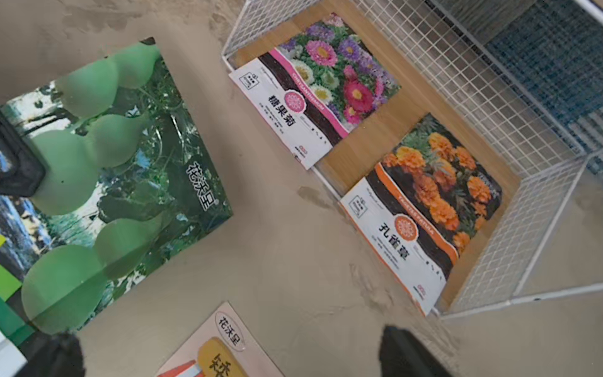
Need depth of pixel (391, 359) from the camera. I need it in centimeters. around 10.2cm
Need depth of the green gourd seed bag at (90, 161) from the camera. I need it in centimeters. around 20.6cm
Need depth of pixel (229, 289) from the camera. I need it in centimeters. around 34.4cm
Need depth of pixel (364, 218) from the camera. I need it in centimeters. around 40.4cm
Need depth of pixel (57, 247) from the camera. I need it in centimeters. around 19.7cm
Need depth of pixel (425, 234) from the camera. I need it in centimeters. around 43.3cm
